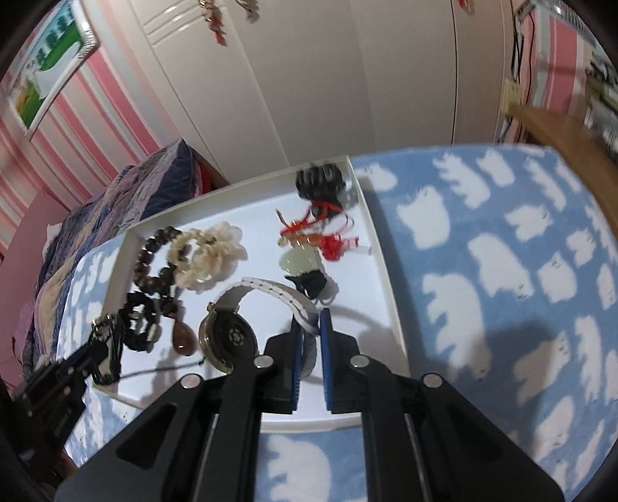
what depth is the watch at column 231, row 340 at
Approximately 13.0 centimeters
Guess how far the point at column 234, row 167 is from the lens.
Approximately 102.1 centimeters
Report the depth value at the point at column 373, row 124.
Approximately 88.8 centimeters
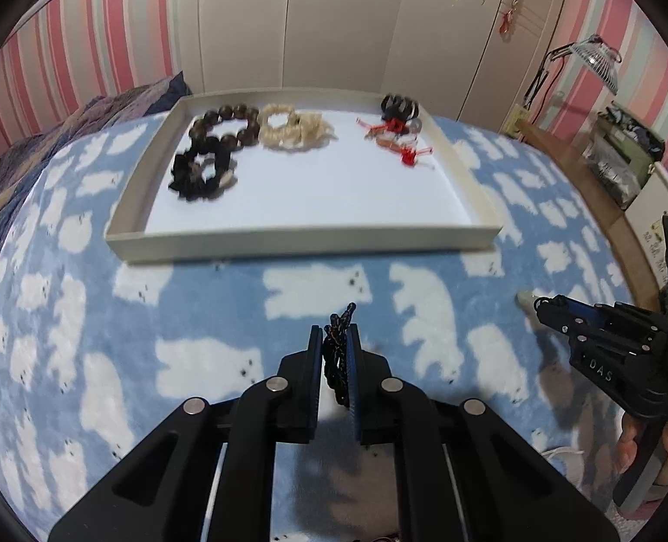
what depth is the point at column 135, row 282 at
Approximately 16.7 centimeters
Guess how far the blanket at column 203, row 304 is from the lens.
Approximately 17.0 centimeters
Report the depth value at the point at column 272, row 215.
Approximately 21.6 centimeters
